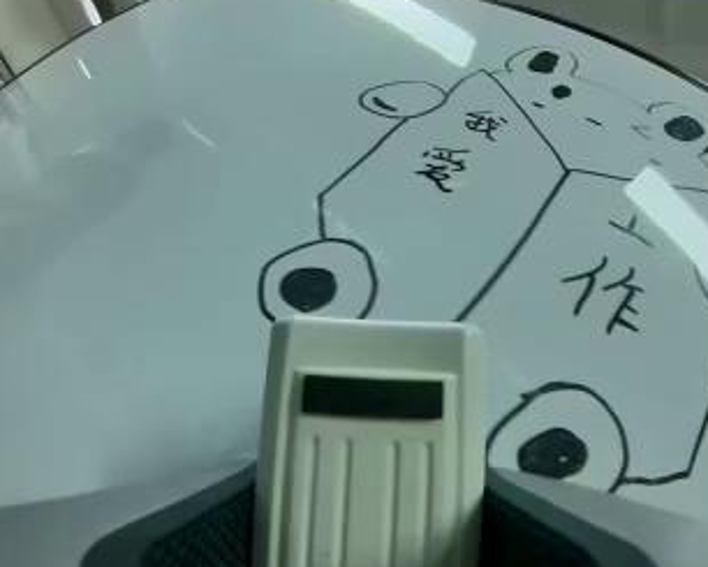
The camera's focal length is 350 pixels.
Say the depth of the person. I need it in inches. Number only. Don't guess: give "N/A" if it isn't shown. N/A
